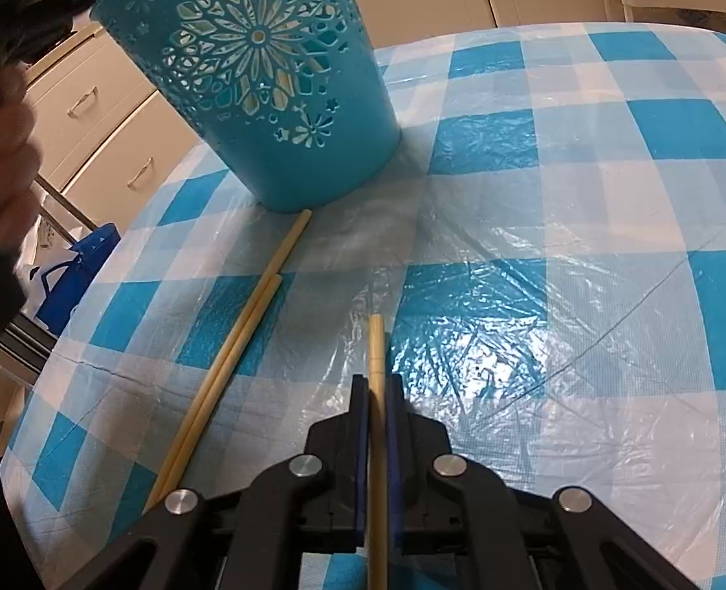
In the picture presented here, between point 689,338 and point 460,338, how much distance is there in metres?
0.080

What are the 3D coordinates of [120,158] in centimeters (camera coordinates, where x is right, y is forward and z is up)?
(-80.1, 107.4, 44.2)

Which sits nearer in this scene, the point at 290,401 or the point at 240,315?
the point at 290,401

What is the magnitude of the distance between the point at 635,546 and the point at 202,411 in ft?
0.526

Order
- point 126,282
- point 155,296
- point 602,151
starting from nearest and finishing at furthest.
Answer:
point 602,151, point 155,296, point 126,282

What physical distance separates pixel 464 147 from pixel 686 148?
11.8cm

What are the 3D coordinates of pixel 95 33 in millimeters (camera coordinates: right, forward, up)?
(-902, 880, 860)

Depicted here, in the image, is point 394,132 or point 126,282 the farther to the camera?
point 126,282

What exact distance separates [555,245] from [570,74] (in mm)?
148

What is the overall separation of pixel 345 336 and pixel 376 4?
43.61 inches

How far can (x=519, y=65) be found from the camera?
227 millimetres

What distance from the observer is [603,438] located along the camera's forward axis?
9.2 centimetres

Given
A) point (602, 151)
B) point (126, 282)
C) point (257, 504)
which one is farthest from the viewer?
point (126, 282)

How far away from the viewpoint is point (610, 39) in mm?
209

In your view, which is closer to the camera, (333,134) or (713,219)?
(713,219)

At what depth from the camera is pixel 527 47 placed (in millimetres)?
240

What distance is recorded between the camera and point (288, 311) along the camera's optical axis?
0.579ft

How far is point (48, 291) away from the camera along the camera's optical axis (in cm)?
56.3

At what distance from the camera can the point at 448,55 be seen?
0.900ft

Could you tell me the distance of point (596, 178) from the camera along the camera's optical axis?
0.484 ft

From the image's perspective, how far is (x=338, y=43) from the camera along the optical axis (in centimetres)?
15.6

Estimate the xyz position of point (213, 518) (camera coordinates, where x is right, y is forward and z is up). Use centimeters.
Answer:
(-3.0, 6.7, -4.5)

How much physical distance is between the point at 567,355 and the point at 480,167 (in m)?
0.107
